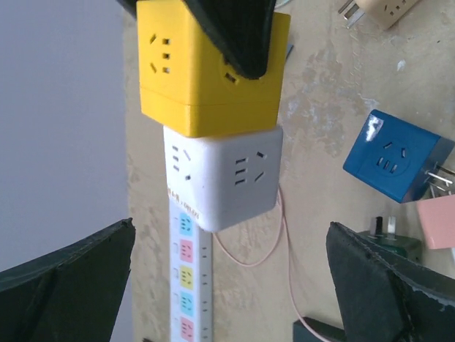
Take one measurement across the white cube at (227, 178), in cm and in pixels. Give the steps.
Real span ≈ 6.9 cm
Opposite edges: (167, 179), (278, 178)
Span in pixels = √((278 - 167)² + (179 - 178)²) = 111 px
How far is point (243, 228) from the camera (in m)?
0.45
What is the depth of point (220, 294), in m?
0.48
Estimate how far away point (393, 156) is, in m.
0.25
